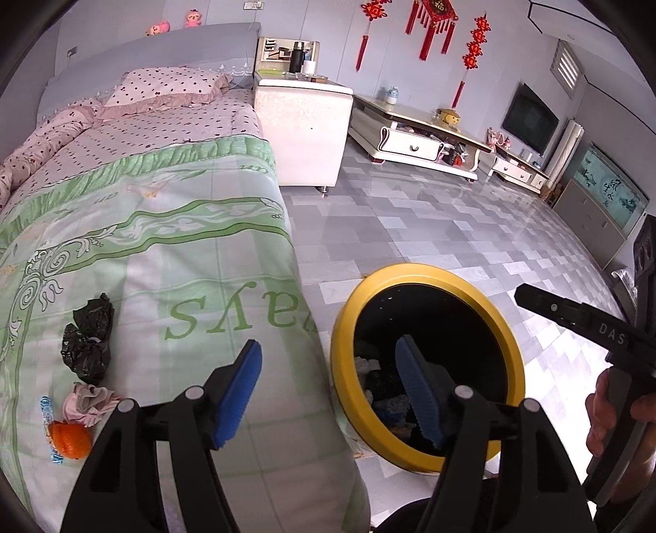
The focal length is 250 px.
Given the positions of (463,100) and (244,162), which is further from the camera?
(463,100)

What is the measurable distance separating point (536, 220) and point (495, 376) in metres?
3.079

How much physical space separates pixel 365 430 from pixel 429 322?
0.785 feet

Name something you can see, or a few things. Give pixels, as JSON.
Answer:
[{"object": "crumpled black bag", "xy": [88, 340]}, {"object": "pink dotted pillow", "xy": [163, 88]}, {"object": "blue-printed wrapper", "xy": [46, 410]}, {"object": "pinkish crumpled wad", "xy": [88, 402]}]

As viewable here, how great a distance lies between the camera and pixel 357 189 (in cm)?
146.8

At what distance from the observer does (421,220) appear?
138.9 centimetres

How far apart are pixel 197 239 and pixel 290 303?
0.167 m

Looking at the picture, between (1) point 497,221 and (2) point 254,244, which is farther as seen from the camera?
(1) point 497,221

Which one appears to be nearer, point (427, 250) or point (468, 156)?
point (427, 250)

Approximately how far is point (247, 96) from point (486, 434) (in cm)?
155.3

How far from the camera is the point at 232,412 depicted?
0.074m

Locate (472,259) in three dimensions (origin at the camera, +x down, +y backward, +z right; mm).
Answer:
(-114, -1257, 813)

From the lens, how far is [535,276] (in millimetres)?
1349

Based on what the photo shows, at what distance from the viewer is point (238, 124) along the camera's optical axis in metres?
0.697

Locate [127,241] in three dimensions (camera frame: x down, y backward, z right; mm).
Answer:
(-61, -303, -318)

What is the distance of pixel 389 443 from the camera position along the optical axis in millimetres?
179

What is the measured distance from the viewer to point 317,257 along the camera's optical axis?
3.341 ft

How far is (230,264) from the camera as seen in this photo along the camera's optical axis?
30.2 centimetres
